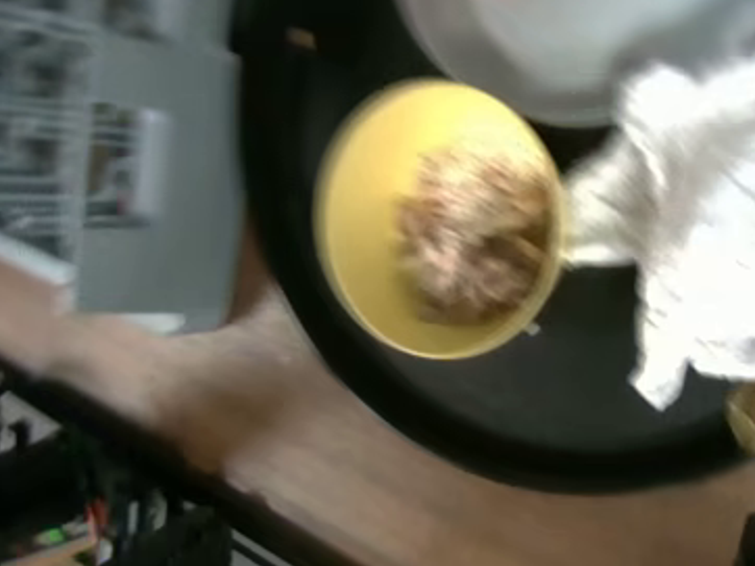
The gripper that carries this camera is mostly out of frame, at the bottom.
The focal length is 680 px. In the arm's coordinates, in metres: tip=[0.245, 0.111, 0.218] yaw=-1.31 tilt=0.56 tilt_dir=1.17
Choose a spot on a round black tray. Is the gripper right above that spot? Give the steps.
Round black tray: pixel (528, 412)
Going straight down, the gripper lands at: (692, 352)
Offset right in the image ≈ -0.086 m
Offset up in the image ≈ -0.044 m
Image right, in the arm's axes = (cos(yaw), sin(yaw)) = (cos(-1.31), sin(-1.31)) = (0.258, -0.966)
Image up, in the arm's axes = (-sin(yaw), cos(yaw)) = (0.966, 0.258)
Move = offset right × image right + offset up × image up = -0.086 × (0.258, -0.966) + (-0.044) × (0.966, 0.258) = (-0.065, 0.072) m
Goal = tip + move = (0.245, 0.111) + (-0.065, 0.072) = (0.180, 0.183) m
Distance to move = √((-0.065)² + 0.072²) = 0.097 m
Lined up (within 0.02 m)? 0.097 ≥ 0.02, so no
